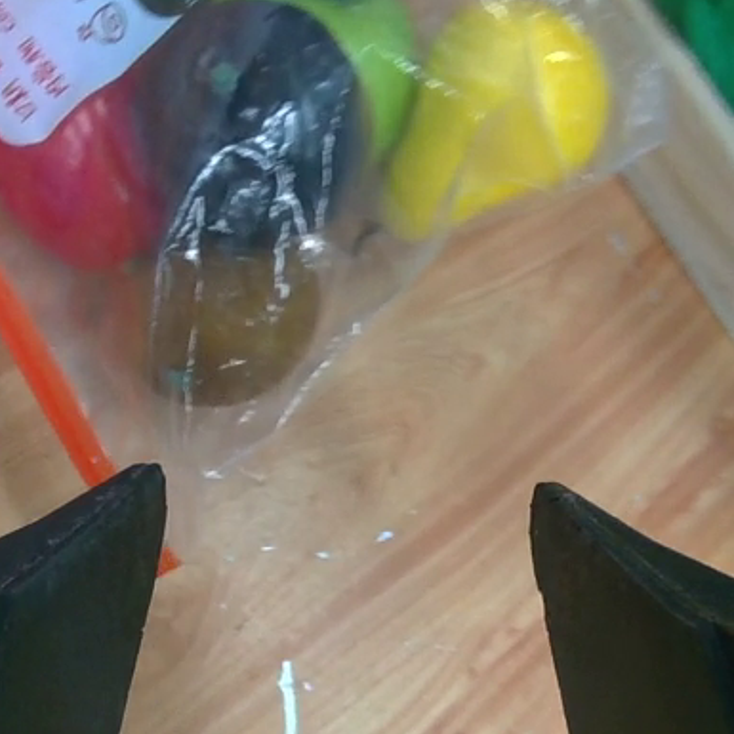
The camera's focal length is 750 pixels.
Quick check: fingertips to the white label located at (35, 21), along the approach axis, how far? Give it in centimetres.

12.2 cm

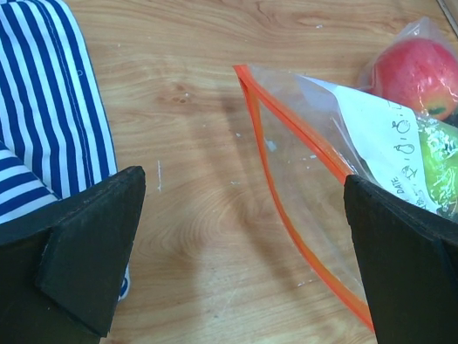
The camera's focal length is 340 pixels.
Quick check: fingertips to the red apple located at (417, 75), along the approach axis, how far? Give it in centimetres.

14.7 cm

